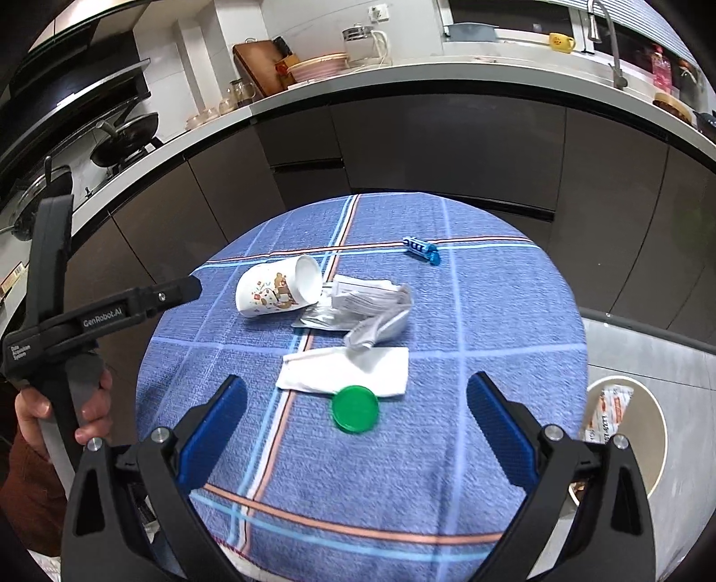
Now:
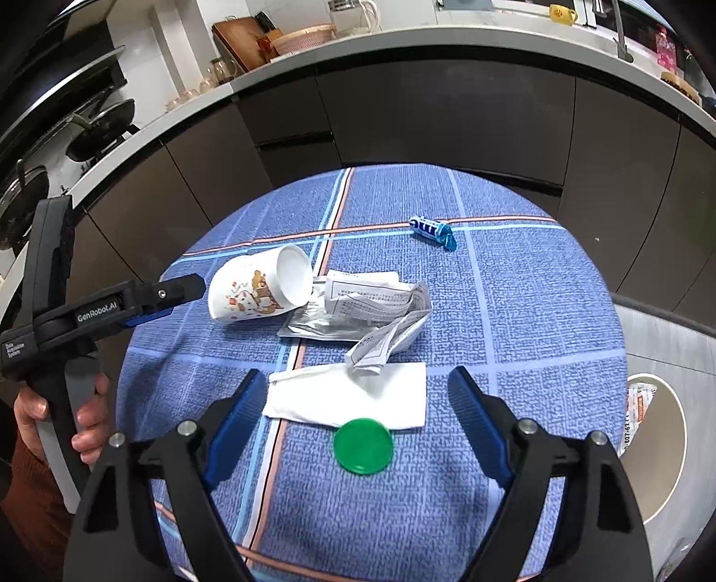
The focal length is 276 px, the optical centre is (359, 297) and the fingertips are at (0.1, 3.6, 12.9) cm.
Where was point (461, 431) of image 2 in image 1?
[435, 401]
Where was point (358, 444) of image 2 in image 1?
[351, 408]
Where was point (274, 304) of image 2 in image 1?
[291, 300]
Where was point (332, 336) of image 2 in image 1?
[335, 327]
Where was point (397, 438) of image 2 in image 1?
[382, 404]
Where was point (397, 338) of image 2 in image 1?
[383, 325]
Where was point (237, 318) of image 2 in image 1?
[259, 311]
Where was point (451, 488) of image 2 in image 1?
[425, 446]
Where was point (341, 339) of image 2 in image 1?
[342, 329]
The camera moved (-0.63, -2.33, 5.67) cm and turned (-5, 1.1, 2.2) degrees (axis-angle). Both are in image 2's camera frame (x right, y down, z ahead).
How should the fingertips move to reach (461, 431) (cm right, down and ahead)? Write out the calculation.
In image 1: (435, 401)
Lens distortion: too large to triangulate
Depth by eye ≈ 15.0 cm
Right of the camera ≈ 6.4 cm
Down from the camera ≈ 8.4 cm
From the fingertips = (right, down, depth) − fingertips = (6.4, 8.4, 15.0) − (0.1, 3.6, 12.9) = (6.3, 4.8, 2.1) cm
Between the fingers? no
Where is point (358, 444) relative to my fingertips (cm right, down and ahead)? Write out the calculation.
In image 1: (351, 408)
Lens distortion: too large to triangulate
Depth by eye ≈ 15.0 cm
Right of the camera ≈ 0.0 cm
Down from the camera ≈ 8.9 cm
From the fingertips = (right, down, depth) − fingertips = (0.0, 8.9, 15.0) − (0.1, 3.6, 12.9) = (-0.1, 5.3, 2.1) cm
Between the fingers? no
